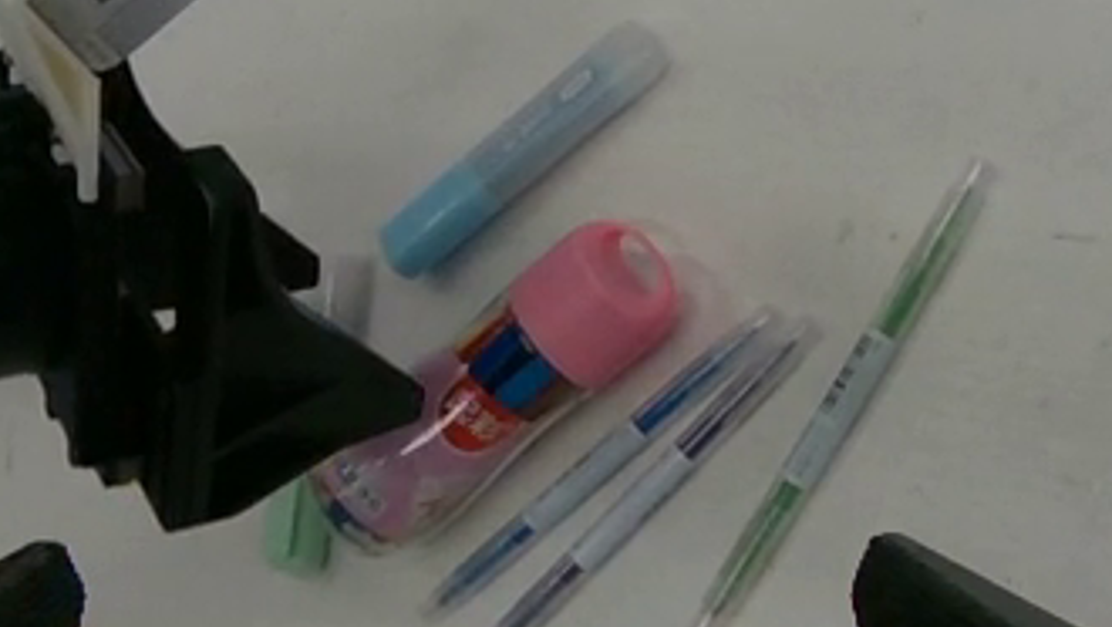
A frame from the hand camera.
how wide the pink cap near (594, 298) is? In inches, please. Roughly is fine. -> 2
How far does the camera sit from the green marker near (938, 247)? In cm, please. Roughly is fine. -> 36
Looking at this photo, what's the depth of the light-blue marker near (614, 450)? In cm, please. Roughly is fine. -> 41
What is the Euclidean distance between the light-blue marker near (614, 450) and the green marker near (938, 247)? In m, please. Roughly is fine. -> 0.11
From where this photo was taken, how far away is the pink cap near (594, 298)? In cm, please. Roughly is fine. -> 38
